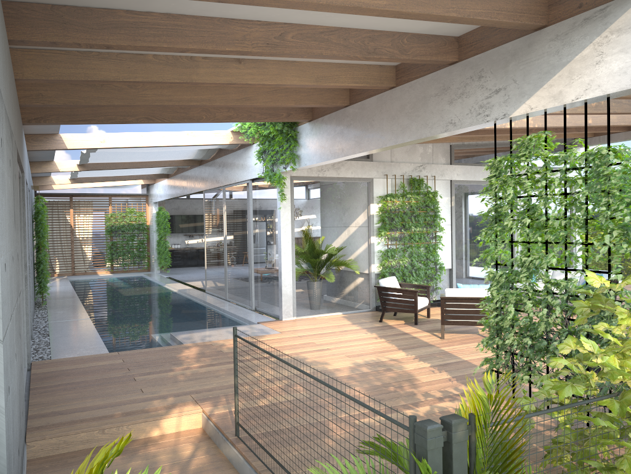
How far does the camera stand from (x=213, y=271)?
1402cm

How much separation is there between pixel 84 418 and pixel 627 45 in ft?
18.1

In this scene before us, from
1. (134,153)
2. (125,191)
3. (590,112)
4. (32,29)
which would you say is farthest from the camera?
(125,191)

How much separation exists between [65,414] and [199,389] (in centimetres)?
132

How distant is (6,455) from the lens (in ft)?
8.11

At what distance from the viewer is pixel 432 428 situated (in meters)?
2.23

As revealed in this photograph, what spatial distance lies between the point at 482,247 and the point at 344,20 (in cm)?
842

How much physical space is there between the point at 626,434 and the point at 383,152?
27.9 ft

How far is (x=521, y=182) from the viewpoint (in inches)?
197

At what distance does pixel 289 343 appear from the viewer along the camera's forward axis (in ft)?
26.5

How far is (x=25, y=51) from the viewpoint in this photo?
4.90 m

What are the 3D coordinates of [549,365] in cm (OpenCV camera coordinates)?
(116, 63, 270)

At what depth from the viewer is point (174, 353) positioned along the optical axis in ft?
24.9

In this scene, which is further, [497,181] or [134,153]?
[134,153]

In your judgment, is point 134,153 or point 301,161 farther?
point 134,153

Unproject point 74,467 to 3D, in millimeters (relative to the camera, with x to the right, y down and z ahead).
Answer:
(-1945, 1860, 4417)

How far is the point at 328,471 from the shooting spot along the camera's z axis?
2.60 m

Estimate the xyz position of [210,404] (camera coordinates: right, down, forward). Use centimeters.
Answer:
(-103, 165, 537)

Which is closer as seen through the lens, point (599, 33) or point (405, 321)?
point (599, 33)

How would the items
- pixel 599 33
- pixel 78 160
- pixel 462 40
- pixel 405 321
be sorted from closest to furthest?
pixel 599 33 → pixel 462 40 → pixel 405 321 → pixel 78 160

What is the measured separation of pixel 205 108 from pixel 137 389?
4.10 metres

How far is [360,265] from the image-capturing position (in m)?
10.8

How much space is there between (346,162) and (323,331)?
11.4 feet
